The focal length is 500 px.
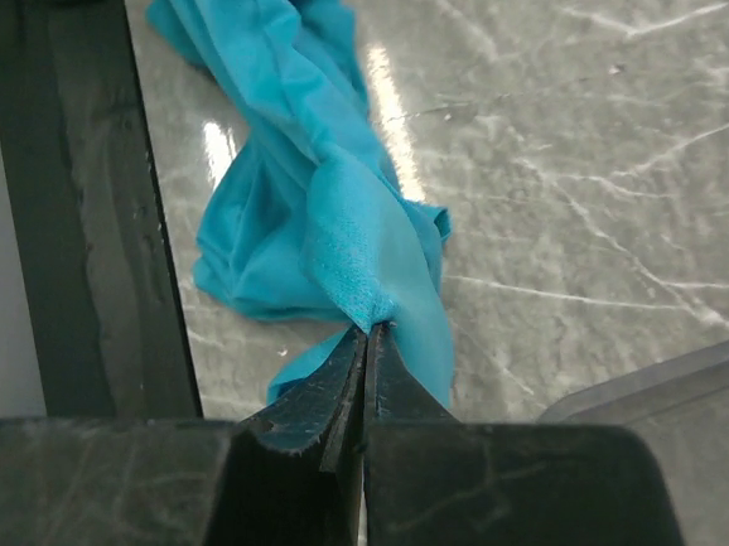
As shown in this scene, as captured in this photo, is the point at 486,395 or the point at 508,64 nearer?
the point at 486,395

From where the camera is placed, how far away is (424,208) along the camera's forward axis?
1.322 ft

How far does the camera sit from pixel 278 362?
408 mm

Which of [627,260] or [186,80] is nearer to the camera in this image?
[627,260]

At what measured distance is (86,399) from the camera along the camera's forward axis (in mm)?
404

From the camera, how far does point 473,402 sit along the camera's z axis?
40.1 centimetres

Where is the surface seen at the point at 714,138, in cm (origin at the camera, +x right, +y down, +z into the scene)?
(31.2, -12.1, 42.4)

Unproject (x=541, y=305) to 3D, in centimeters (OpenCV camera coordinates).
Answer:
(14.9, 2.8, 40.9)

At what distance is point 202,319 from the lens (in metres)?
0.414

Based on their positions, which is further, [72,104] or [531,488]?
[72,104]

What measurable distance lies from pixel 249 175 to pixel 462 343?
21.8cm

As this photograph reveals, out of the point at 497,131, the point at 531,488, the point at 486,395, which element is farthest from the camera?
the point at 497,131

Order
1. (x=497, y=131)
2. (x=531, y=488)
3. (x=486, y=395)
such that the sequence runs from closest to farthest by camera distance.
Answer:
(x=531, y=488) → (x=486, y=395) → (x=497, y=131)

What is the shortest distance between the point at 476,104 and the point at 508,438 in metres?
0.438

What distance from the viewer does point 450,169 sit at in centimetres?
42.5

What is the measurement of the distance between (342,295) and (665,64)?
1.452 ft

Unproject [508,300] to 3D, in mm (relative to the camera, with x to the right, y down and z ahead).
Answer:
(121, 23, 410)

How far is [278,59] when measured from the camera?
243mm

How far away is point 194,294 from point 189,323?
2.4 centimetres

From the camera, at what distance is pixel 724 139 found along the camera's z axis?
1.391 feet

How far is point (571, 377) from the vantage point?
40.2cm

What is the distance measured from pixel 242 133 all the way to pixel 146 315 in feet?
0.569

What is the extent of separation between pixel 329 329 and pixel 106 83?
28.9 cm
